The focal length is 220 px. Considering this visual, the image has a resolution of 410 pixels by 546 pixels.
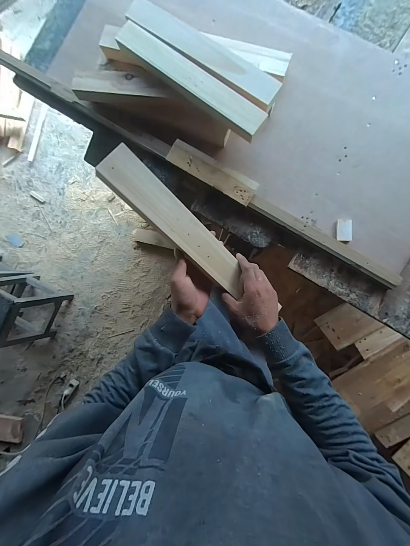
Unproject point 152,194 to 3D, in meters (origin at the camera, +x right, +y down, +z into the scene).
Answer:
(-0.084, -0.125, 0.348)

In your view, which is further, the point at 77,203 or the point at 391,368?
the point at 77,203

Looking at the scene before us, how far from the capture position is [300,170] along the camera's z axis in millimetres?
602

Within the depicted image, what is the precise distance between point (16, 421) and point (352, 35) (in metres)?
2.789

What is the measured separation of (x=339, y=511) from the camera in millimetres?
185

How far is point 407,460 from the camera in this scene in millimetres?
940

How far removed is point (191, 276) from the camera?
1.346 ft

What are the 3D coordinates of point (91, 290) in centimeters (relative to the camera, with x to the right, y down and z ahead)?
(-81.2, 12.6, 155.8)

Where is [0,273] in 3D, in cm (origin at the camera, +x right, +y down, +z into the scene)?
(-141.9, 0.4, 150.6)

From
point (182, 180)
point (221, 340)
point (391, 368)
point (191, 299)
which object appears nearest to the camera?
point (191, 299)

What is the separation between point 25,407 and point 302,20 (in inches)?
101.99

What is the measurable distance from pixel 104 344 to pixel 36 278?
26.80 inches

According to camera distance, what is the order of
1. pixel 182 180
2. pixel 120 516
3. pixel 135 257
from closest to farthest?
1. pixel 120 516
2. pixel 182 180
3. pixel 135 257

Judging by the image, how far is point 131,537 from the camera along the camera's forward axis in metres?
0.139

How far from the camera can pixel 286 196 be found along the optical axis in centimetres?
59.8

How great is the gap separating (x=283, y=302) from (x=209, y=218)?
0.830m

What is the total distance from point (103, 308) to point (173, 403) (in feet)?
4.818

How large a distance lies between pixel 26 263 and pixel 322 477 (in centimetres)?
200.4

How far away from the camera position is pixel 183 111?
588 mm

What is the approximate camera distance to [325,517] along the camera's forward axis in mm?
177

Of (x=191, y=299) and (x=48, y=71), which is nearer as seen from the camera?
(x=191, y=299)

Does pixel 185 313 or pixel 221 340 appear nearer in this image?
pixel 185 313

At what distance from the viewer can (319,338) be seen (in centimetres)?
126.2
